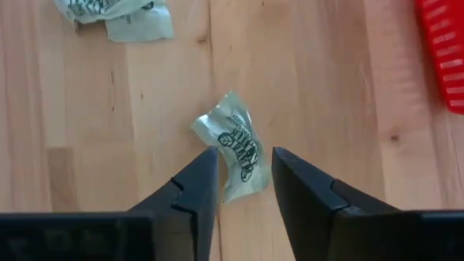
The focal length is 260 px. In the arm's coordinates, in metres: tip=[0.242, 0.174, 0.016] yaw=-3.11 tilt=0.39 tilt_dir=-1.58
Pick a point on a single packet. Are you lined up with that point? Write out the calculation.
Single packet: pixel (232, 141)
Spot straight below the gripper: (246, 155)
Offset right in the image ~ -0.008 m
Offset up in the image ~ 0.007 m
Image right, in the arm's axes = (cos(yaw), sin(yaw)) = (cos(-3.11), sin(-3.11)) = (-1.000, -0.032)
Image up, in the arm's axes = (-sin(yaw), cos(yaw)) = (0.032, -1.000)
Move = offset right * image right + offset up * image up = -0.008 * (-1.000, -0.032) + 0.007 * (0.032, -1.000) = (0.008, -0.007) m
New position = tip + move = (0.242, 0.174) + (0.008, -0.007) = (0.250, 0.167) m
Length of the move = sqrt(0.008**2 + (-0.007)**2) = 0.011 m
Lined up (within 0.02 m)? 0.011 < 0.02, so yes
